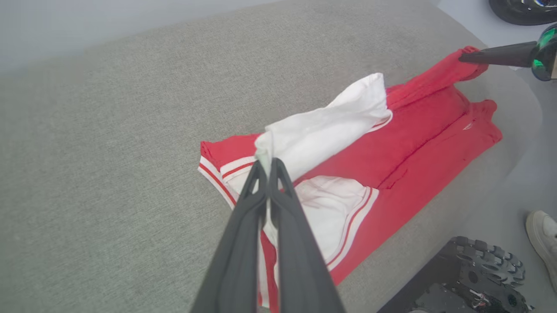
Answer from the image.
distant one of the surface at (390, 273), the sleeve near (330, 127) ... The surface at (390, 273).
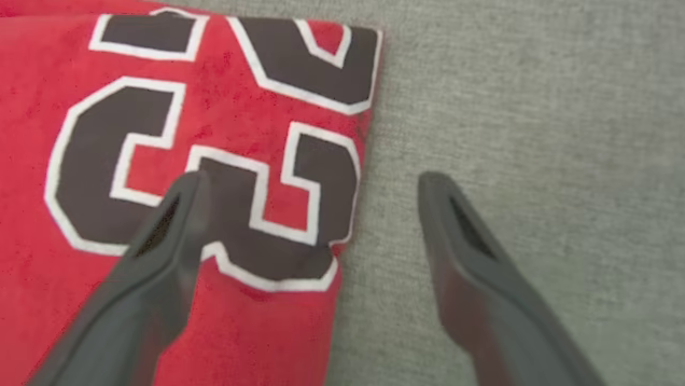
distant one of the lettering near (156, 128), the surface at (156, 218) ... The lettering near (156, 128).
